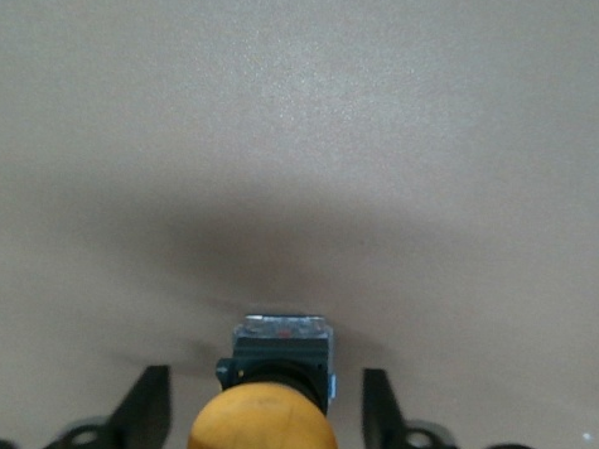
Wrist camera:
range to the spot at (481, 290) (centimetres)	19.9
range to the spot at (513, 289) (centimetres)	19.9
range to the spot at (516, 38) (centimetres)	18.4
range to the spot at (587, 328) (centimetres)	20.2
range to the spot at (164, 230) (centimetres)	19.2
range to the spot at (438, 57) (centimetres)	18.5
